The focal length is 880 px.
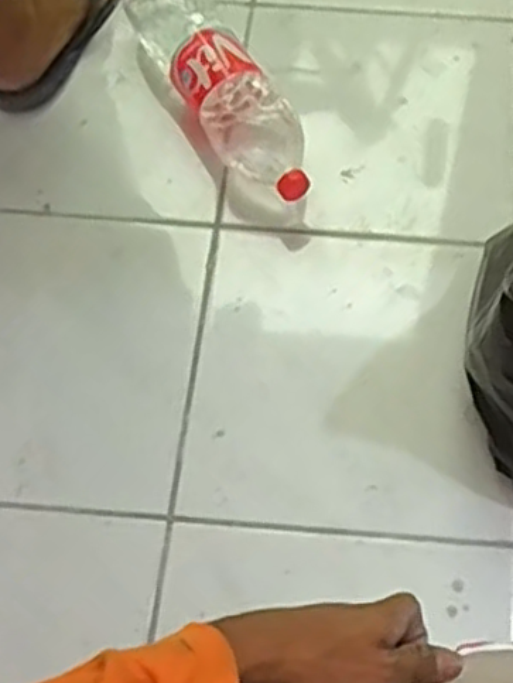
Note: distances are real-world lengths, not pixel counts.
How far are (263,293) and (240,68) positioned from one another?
22.7 cm

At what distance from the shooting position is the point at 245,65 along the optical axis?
35.08 inches

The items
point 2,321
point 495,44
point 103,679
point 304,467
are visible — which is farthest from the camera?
point 495,44

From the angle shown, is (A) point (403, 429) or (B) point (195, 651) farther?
(A) point (403, 429)

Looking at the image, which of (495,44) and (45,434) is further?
(495,44)

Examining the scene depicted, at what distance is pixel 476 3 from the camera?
3.303ft

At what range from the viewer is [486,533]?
28.89 inches

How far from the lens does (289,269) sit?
0.873 m

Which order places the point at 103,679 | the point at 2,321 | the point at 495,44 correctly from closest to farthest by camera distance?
1. the point at 103,679
2. the point at 2,321
3. the point at 495,44

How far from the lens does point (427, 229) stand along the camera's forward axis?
87.6 centimetres

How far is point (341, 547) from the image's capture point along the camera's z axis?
0.739 m

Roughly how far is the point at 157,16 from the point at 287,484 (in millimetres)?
538

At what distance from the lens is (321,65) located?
96.5 centimetres

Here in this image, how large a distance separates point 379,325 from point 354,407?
0.293 feet

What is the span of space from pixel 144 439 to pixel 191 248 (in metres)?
0.201

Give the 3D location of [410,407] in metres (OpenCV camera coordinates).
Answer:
(0.140, 0.061, 0.789)

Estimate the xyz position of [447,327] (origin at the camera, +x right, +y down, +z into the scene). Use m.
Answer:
(0.180, -0.013, 0.818)

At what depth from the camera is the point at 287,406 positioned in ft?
2.626

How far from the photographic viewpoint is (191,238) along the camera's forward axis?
89.0cm

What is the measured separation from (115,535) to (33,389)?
0.166 meters

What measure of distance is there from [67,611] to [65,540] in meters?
0.059

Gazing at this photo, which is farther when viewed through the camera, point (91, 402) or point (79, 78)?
point (79, 78)

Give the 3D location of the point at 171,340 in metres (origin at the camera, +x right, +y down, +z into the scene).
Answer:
(-0.078, -0.001, 0.833)
